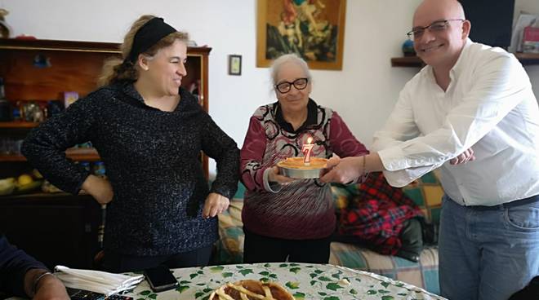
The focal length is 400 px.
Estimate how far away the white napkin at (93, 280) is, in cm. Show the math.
Edge pixels: (55, 271), (142, 280)
True span across the view ≈ 25.0 cm
Span in the image = √((142 − 55)² + (280 − 271)²) = 87 px
Distance from the camera = focal length × true span / span in the image = 400 × 25.0 / 87 = 114.9 cm
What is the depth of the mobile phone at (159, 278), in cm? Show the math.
Edge pixels: (147, 283), (173, 275)
True span across the view ≈ 8.0 cm
Span in the image = √((173 − 147)² + (283 − 275)²) = 27 px
Distance from the camera = focal length × true span / span in the image = 400 × 8.0 / 27 = 118.5 cm
